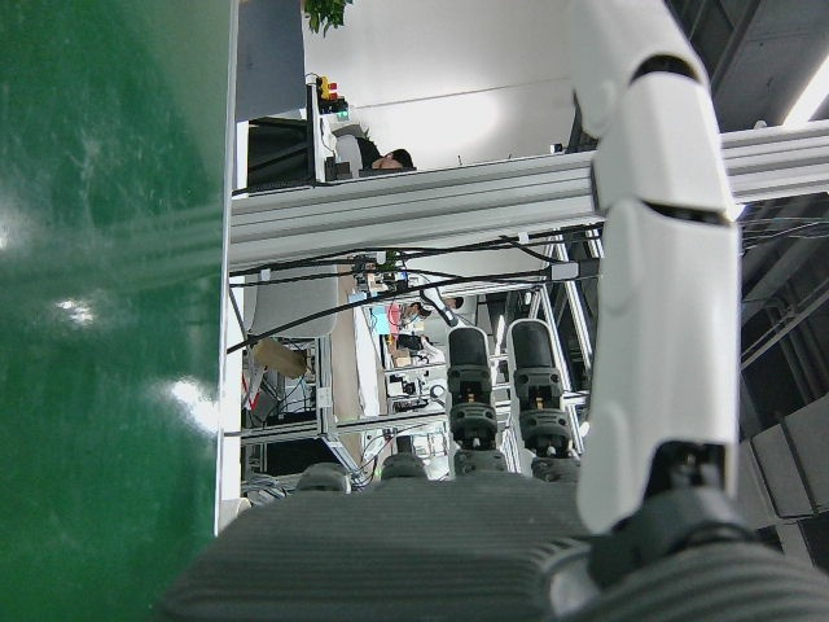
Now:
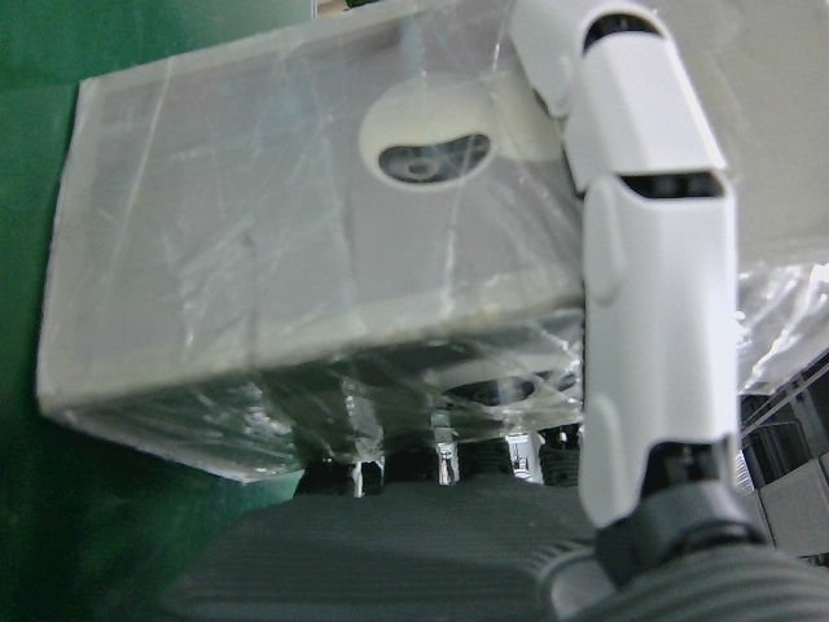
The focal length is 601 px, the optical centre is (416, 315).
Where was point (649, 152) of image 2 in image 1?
moved
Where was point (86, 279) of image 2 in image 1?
out of view
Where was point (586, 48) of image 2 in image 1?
moved
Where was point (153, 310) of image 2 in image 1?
out of view
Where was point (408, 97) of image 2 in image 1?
out of view
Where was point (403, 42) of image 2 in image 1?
out of view
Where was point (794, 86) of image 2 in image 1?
out of view
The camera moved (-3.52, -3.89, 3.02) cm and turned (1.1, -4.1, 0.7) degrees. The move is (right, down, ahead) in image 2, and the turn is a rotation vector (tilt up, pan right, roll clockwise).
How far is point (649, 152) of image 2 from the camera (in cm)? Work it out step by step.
In image 1: it moved, so can't triangulate
Estimated depth ≈ 8.8 cm
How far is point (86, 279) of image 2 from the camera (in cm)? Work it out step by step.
In image 1: out of view, so can't triangulate
Estimated depth ≈ 10.4 cm
